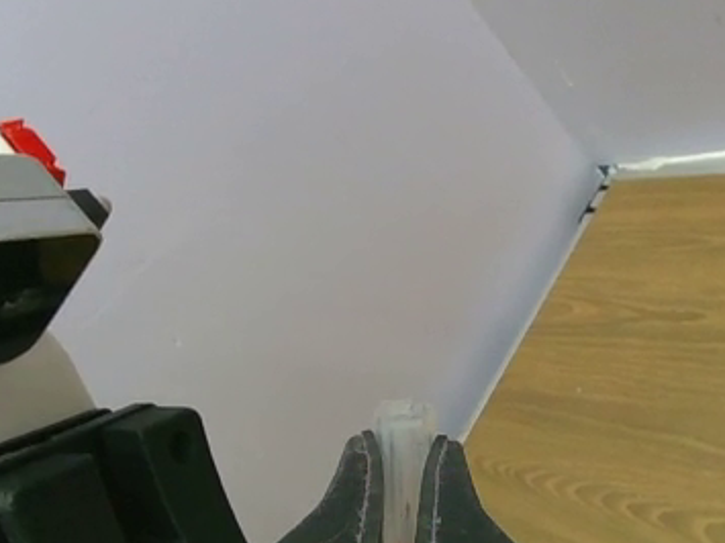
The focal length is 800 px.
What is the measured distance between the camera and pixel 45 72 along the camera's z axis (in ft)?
1.883

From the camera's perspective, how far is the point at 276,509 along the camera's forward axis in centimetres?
67.1

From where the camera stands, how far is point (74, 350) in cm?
58.6

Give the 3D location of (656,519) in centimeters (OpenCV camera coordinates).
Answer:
(20.0, 16.9, 51.7)

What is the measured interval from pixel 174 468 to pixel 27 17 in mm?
472

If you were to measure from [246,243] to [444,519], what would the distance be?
1.845ft

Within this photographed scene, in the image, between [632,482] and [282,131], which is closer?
[632,482]

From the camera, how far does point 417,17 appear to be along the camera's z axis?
0.731 metres

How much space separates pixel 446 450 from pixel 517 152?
2.271 ft

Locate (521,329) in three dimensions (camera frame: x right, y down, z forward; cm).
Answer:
(15.6, 5.7, 77.3)

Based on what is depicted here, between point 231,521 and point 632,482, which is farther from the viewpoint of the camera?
point 632,482

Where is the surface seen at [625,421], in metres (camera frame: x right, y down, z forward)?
(0.202, 0.114, 0.591)

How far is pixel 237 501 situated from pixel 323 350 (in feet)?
0.471

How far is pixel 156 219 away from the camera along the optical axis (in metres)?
0.615

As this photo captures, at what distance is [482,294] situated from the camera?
783 mm

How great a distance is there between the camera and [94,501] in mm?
163

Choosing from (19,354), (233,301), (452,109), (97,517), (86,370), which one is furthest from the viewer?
(452,109)

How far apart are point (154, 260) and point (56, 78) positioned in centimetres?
13.7

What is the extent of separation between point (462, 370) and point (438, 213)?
153 mm

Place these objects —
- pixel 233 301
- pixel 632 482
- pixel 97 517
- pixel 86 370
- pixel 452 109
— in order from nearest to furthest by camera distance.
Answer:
pixel 97 517 → pixel 632 482 → pixel 86 370 → pixel 233 301 → pixel 452 109

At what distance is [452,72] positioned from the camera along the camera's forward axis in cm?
75.4

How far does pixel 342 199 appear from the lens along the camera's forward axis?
2.282 feet

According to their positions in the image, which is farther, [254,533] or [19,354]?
[254,533]
